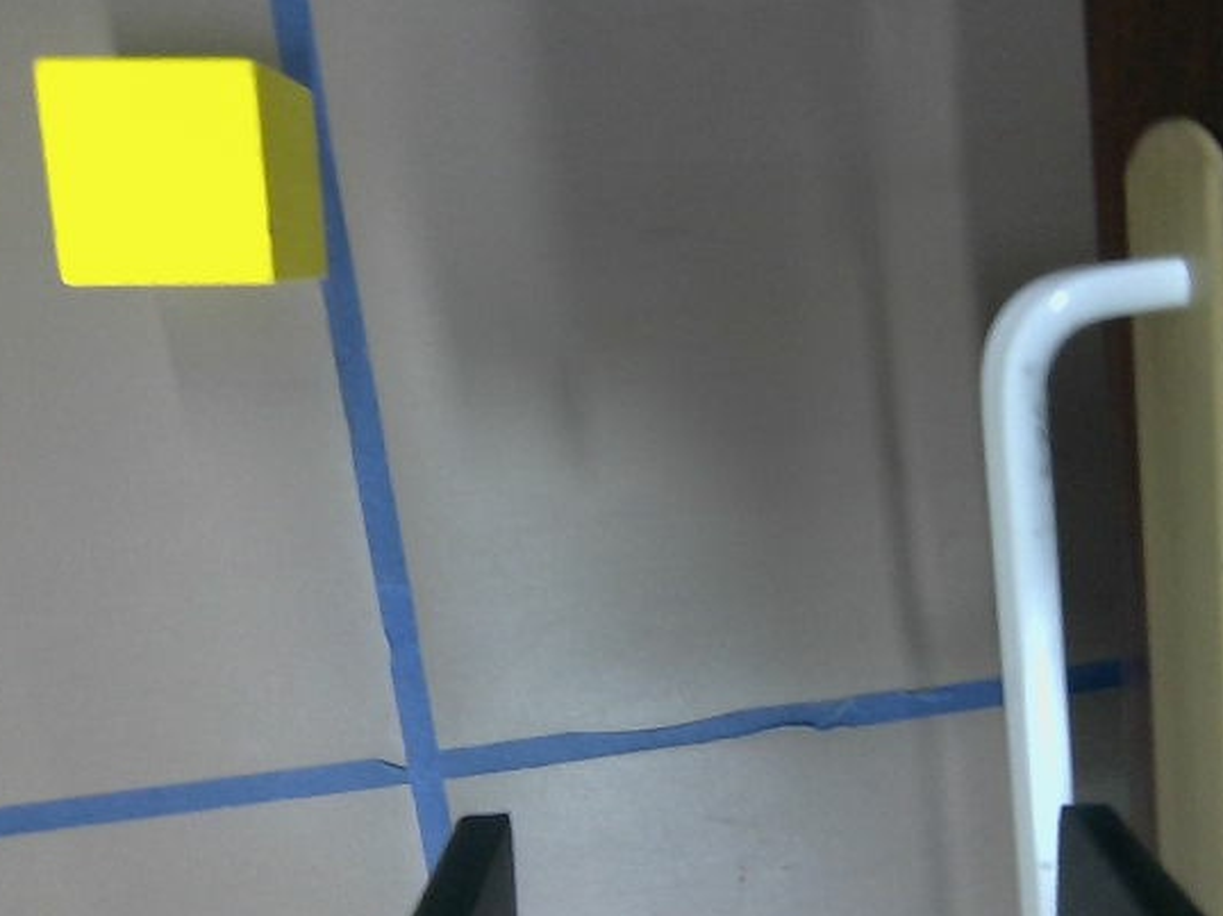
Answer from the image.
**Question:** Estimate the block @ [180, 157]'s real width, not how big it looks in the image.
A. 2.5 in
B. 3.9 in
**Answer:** A

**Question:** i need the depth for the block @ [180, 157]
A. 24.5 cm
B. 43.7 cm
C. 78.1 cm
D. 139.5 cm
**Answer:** A

